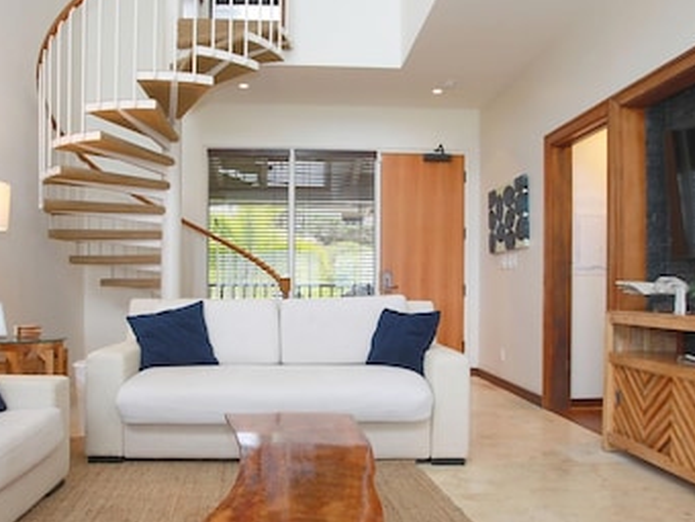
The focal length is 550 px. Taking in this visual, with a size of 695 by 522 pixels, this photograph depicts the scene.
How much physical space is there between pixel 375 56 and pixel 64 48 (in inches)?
98.9

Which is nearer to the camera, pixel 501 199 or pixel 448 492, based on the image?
pixel 448 492

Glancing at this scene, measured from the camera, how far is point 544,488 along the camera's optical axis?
250 cm

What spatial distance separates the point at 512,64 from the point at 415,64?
2.54 ft

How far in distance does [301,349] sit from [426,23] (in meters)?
2.40

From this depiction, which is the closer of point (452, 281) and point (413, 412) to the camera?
point (413, 412)

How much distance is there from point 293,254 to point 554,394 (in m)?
2.85

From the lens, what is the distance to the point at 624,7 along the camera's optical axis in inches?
134

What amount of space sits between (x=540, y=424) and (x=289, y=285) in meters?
2.64

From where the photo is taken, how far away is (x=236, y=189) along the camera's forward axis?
577 cm

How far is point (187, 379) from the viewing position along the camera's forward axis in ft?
8.82

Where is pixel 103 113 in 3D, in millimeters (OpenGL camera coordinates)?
(-1656, 984, -3711)

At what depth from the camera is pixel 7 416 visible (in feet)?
6.45

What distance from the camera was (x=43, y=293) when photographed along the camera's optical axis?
4.11 meters

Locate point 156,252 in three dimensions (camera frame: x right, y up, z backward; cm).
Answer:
(-159, 6, -452)

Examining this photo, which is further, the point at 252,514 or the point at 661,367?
the point at 661,367

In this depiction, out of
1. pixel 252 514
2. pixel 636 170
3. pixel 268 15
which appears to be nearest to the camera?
pixel 252 514

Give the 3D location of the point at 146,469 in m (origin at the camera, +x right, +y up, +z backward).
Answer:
(-0.98, -1.01, -2.58)

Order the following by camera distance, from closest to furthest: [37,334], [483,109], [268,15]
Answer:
[37,334] < [268,15] < [483,109]

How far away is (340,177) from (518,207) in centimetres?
193

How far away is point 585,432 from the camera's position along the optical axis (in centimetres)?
353

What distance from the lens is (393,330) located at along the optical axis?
10.2 feet

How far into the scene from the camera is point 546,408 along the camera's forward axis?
13.6 feet
